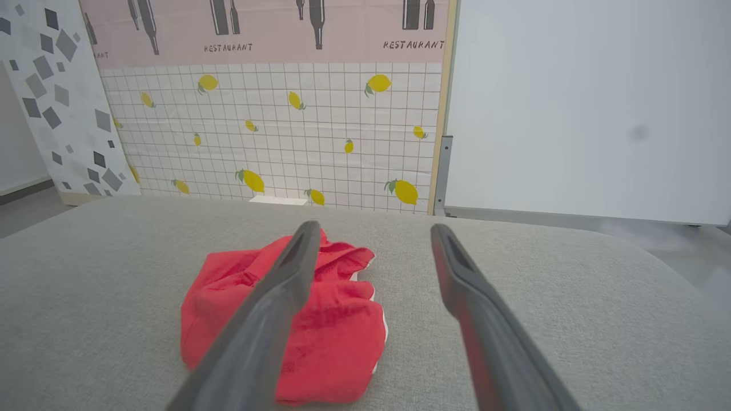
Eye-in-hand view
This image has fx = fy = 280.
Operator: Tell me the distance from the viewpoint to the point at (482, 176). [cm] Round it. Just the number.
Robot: 104
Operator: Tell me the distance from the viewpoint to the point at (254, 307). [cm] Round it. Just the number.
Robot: 7
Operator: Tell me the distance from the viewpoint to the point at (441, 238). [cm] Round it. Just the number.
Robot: 10
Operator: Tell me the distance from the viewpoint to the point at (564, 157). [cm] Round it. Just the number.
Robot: 96
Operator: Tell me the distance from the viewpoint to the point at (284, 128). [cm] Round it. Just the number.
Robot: 97
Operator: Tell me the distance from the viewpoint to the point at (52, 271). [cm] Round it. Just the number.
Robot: 34
